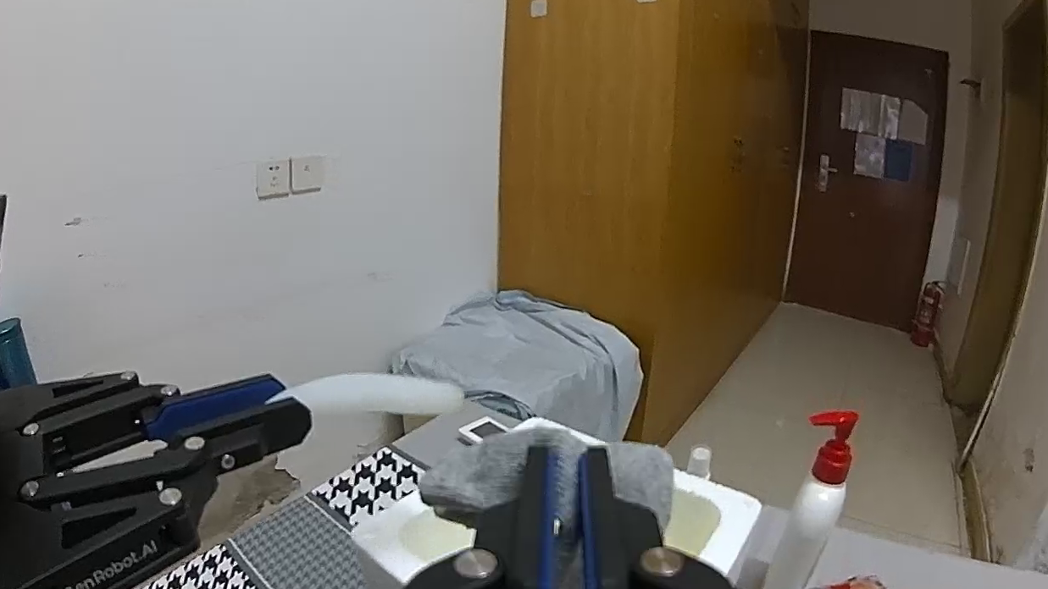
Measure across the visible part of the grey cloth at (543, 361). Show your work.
True size ≈ 62.4 cm
Edge pixels: (440, 325), (638, 395)
Size in the image = √((638 - 440)² + (395 - 325)²) = 210 px
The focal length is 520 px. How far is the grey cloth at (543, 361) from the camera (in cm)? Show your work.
Distance = focal length × true size / size in the image = 520 × 62.4 / 210 = 154.5 cm
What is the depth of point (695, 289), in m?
1.76
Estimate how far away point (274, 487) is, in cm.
114.5
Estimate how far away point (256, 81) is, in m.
0.88
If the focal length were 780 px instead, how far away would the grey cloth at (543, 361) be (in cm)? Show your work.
Distance = focal length × true size / size in the image = 780 × 62.4 / 210 = 231.8 cm
